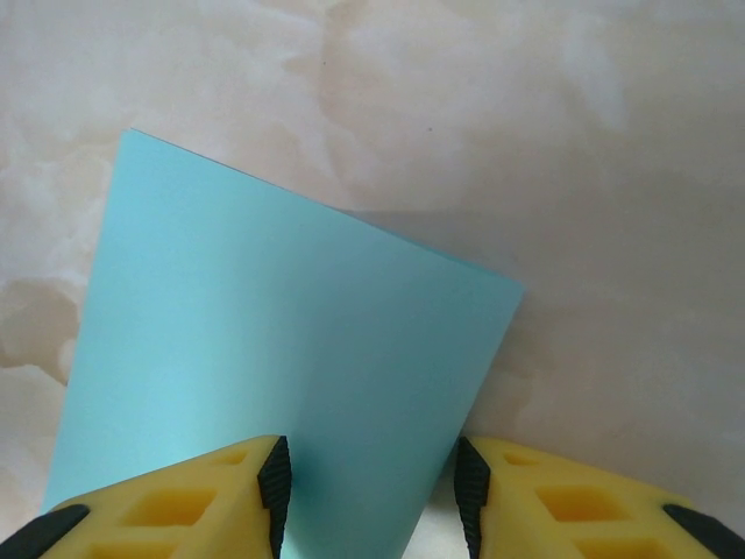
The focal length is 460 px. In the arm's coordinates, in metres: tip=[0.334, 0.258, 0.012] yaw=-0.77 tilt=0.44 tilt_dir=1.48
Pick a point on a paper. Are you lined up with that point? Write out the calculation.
Paper: at (252, 311)
Spot straight below the gripper: (379, 451)
Gap right in the picture ≈ -0.028 m
Gap up in the picture ≈ 0.029 m
Picture right, in the arm's axes = (cos(yaw), sin(yaw)) = (cos(-0.77), sin(-0.77)) = (0.718, -0.696)
Picture up, in the arm's axes = (-sin(yaw), cos(yaw)) = (0.696, 0.718)
Move = gap right * picture right + gap up * picture up = -0.028 * (0.718, -0.696) + 0.029 * (0.696, 0.718) = (0.000, 0.040) m
New position = tip + move = (0.334, 0.258) + (0.000, 0.040) = (0.334, 0.298) m
Length of the move = sqrt(0.000^2 + 0.040^2) = 0.040 m
Lined up (within 0.02 m)? 0.040 >= 0.02, so no
